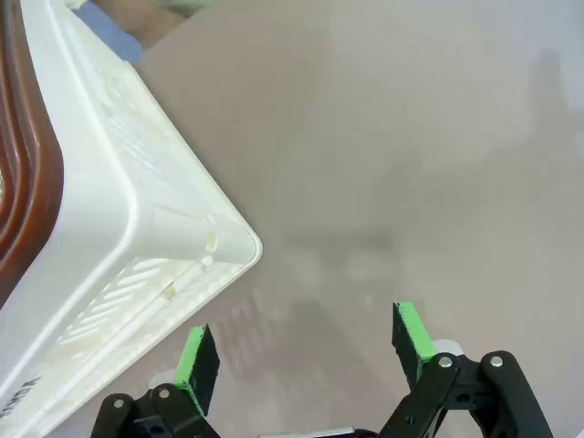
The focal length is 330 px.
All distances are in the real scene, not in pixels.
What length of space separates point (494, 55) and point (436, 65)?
8.1 cm

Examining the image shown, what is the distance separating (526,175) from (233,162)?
0.259 m

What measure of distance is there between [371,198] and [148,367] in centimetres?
21.3

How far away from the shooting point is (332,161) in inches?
9.87

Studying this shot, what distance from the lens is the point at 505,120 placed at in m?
0.251

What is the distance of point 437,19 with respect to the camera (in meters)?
0.272

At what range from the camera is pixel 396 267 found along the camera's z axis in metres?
0.235

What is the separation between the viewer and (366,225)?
0.792 ft

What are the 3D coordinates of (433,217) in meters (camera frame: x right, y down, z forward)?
(0.115, -0.007, 0.240)

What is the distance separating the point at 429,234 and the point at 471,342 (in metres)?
0.094

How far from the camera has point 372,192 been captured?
245 millimetres

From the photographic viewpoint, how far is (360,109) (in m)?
0.257

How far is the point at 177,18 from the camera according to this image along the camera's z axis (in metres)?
0.281

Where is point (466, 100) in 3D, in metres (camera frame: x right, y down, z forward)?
(0.164, -0.114, 0.255)

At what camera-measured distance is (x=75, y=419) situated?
21.8cm

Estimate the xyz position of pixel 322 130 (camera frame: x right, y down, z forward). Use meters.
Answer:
(0.029, -0.076, 0.255)

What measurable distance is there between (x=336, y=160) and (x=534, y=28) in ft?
1.084

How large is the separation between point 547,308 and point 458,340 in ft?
0.337
